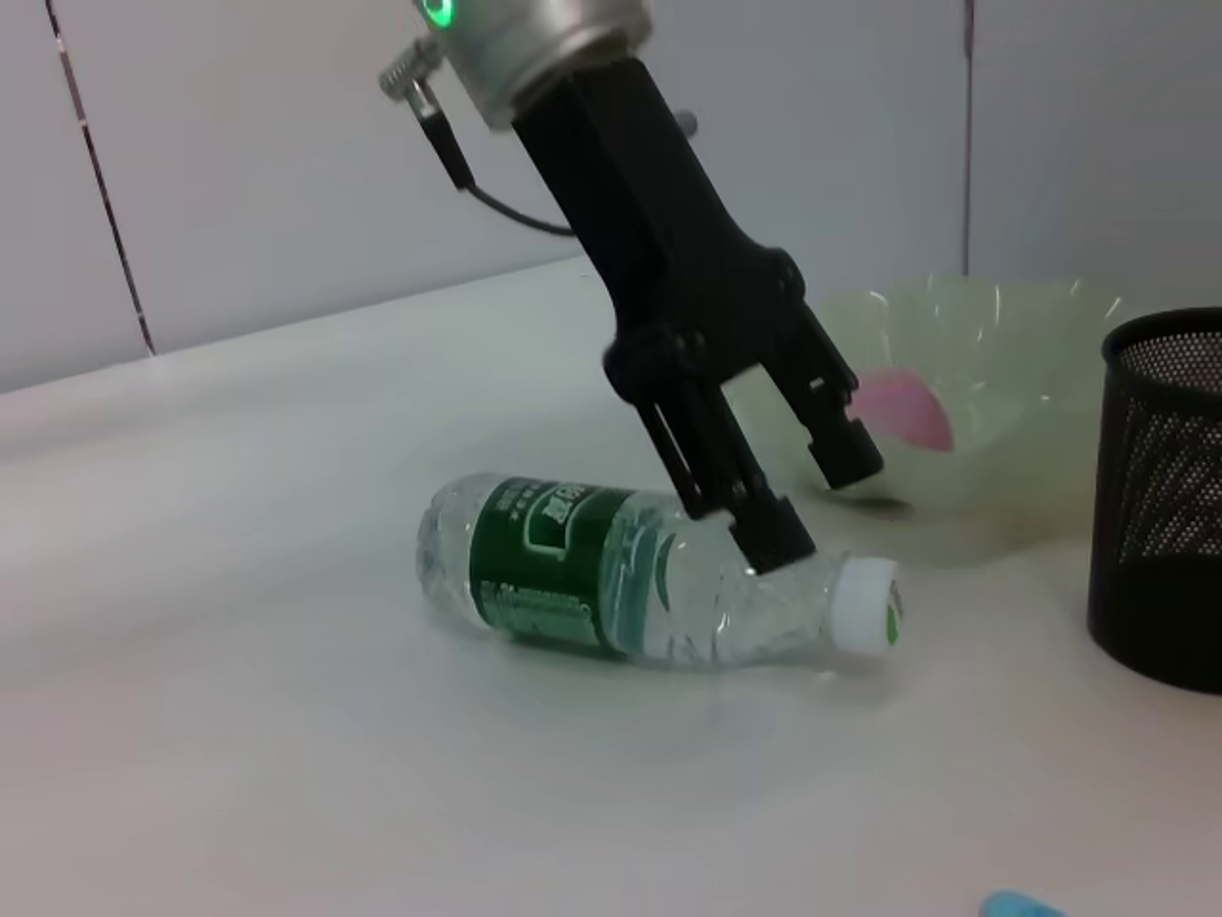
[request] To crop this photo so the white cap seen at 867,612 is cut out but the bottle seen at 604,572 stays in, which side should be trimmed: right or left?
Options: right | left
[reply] right
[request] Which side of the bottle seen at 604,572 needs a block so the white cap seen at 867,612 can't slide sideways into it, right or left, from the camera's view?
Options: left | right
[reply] right
